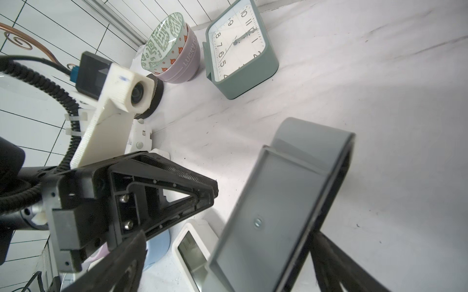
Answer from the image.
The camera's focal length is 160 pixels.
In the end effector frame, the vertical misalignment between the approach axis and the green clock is 8.4 centimeters up.
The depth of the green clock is 24.7 centimeters.
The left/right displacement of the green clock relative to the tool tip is 1.7 centimeters right.
